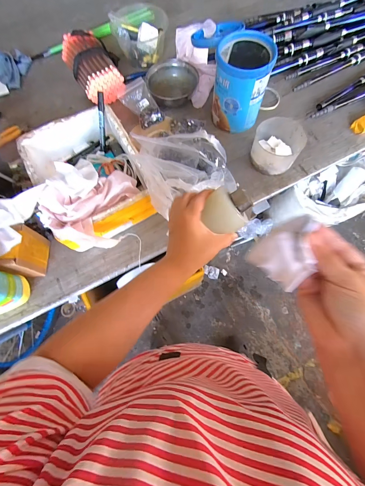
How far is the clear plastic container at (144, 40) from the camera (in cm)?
74.0
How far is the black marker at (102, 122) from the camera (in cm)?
58.4
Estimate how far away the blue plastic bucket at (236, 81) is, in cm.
60.1
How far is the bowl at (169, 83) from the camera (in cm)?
70.2
